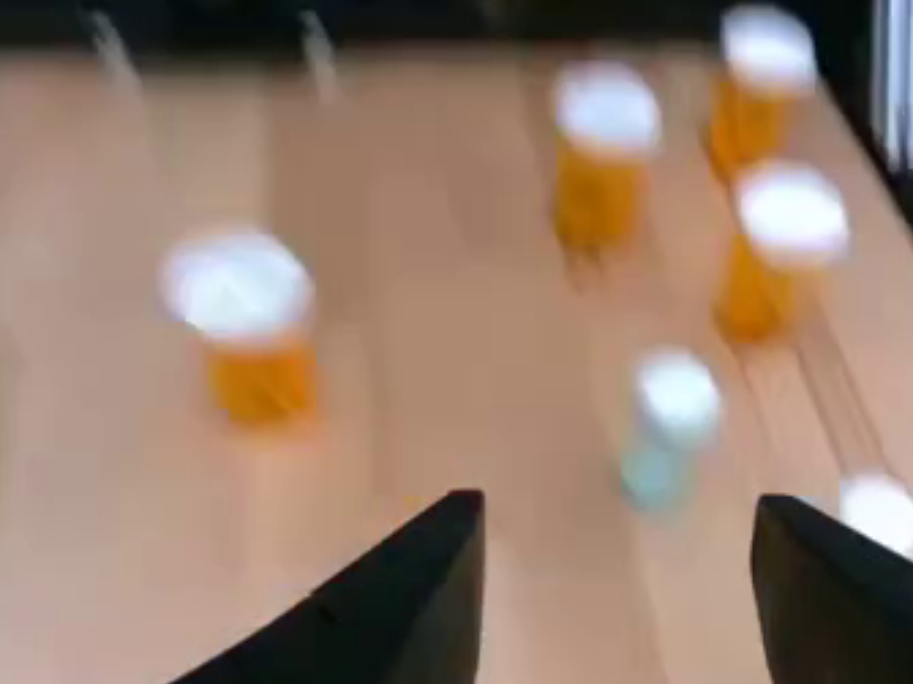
**Question:** Is the bottles near (243, 322) to your left, gripper-wise? (yes/no)
**Answer:** Yes

**Question:** Is the bottles near (243, 322) still farther away than 80 millimetres along the line the tool tip is pointing? (yes/no)
**Answer:** Yes

